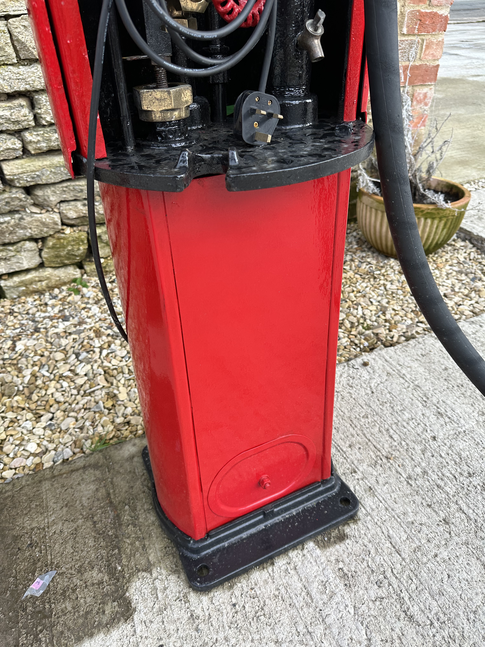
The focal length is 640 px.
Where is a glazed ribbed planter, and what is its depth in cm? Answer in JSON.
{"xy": [424, 213], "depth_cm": 195.9}
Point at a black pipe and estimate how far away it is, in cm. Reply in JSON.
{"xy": [121, 82], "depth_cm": 77.1}
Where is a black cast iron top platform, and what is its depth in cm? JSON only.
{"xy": [238, 158], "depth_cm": 76.7}
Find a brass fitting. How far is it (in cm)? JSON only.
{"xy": [163, 101], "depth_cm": 78.6}
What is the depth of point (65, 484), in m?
1.30
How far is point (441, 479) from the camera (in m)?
1.26
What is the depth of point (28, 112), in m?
1.70
